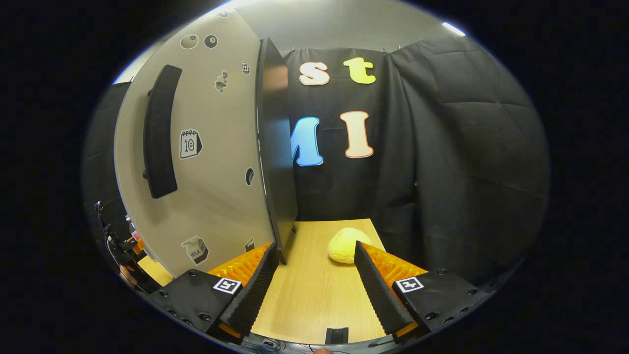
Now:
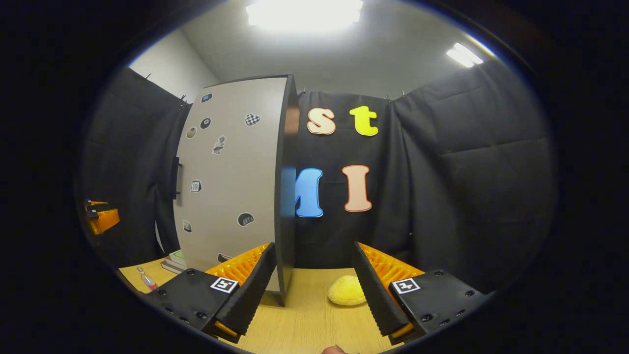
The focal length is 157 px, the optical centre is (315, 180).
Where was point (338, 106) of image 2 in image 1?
[331, 59]
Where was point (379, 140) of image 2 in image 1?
[378, 87]
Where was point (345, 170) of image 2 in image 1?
[343, 116]
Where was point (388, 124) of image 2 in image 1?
[387, 73]
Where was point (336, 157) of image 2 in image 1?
[333, 104]
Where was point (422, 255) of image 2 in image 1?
[428, 208]
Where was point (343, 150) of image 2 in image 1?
[339, 97]
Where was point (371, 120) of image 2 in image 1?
[367, 69]
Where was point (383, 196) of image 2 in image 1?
[385, 142]
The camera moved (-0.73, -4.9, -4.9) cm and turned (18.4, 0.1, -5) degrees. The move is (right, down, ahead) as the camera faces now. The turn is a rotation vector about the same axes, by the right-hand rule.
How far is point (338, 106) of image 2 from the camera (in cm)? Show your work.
Same point in image 1: (331, 59)
Lens distortion: too large to triangulate
Depth ≈ 104.5 cm
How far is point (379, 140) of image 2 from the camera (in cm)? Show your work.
Same point in image 1: (378, 87)
Lens distortion: too large to triangulate
Depth ≈ 99.7 cm
